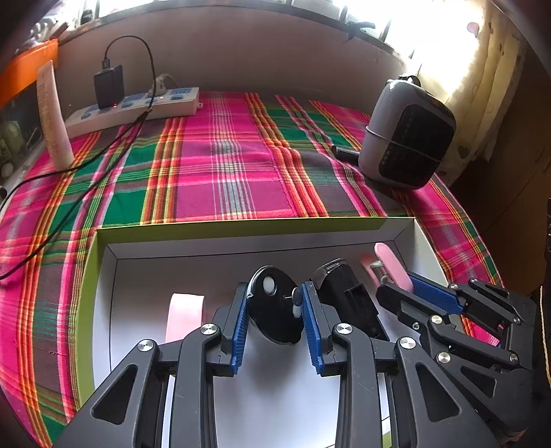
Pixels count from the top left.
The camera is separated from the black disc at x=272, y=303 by 10.5 cm.
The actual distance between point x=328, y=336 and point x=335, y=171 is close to 19.8 cm.
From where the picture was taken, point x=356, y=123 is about 37.2 cm away.
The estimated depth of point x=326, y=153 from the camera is 25.7 cm.
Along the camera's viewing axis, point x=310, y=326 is 8.7 cm out.
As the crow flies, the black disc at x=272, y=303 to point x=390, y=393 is 7.2 cm.
